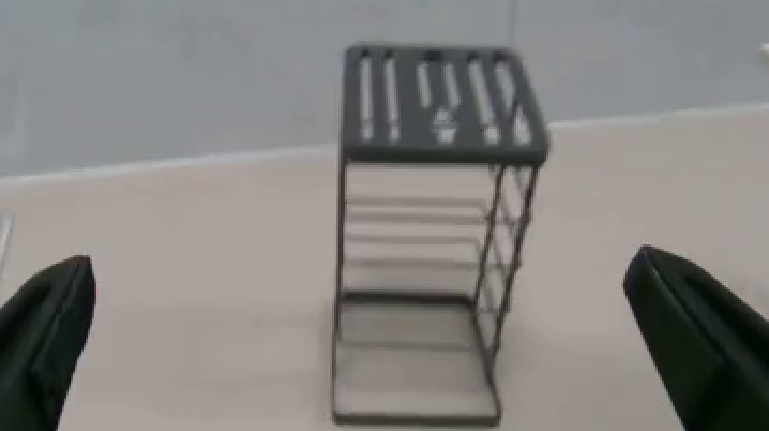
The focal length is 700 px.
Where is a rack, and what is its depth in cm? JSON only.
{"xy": [425, 224], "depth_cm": 71.0}
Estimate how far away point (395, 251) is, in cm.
66.1
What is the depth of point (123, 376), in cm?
49.9
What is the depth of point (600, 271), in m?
0.637
